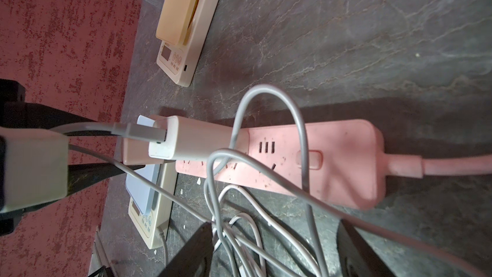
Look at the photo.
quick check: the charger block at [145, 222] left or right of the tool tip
From what I can see, left.
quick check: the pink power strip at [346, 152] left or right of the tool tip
From what I can see, right.
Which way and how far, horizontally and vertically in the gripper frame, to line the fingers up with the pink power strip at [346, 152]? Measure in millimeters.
It's 40 millimeters to the right and 26 millimeters up.
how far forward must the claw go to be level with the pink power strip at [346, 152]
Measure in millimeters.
28 millimeters in the pointing direction.
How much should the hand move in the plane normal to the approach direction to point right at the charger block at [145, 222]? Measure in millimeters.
The sideways and vertical offset from the gripper's axis to the charger block at [145, 222] is 196 millimeters to the left and 175 millimeters down.
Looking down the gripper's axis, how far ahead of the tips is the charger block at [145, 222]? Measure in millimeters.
143 millimeters along the approach axis.
